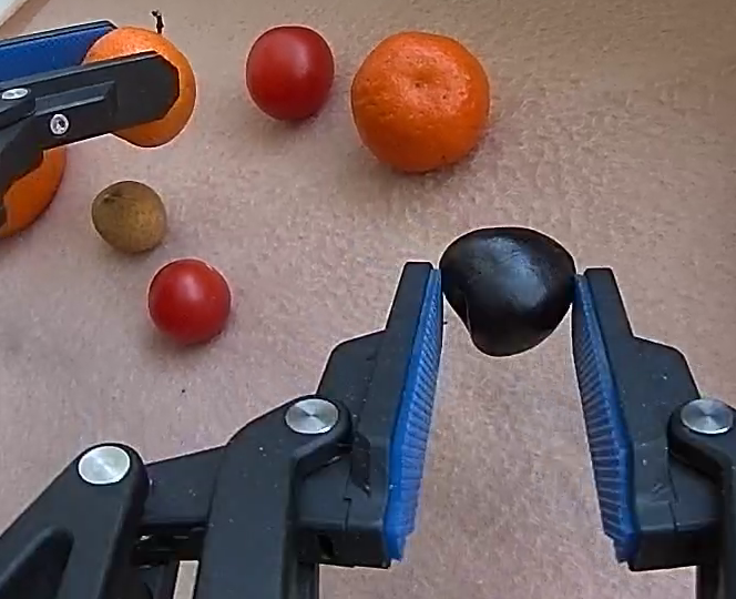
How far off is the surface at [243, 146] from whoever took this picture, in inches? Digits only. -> 9.4
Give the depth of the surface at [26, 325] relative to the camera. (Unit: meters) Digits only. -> 0.237
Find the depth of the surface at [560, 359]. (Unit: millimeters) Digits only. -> 161
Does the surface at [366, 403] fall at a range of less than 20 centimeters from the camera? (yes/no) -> yes
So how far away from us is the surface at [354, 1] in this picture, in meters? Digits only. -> 0.251
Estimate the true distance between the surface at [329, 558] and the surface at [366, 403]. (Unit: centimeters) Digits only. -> 2.2
